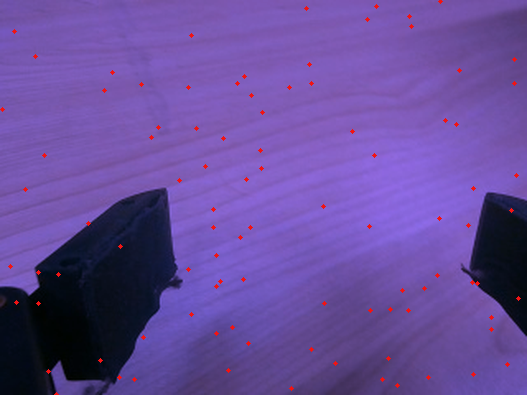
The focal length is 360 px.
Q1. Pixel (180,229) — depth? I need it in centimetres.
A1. 14.2

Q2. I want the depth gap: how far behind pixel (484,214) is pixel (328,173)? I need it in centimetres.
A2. 6.9

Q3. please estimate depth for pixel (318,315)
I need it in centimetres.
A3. 11.9

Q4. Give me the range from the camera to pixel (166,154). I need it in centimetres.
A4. 16.6

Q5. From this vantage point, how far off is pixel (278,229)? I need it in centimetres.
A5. 14.0

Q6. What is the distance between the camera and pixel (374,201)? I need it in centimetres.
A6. 14.6

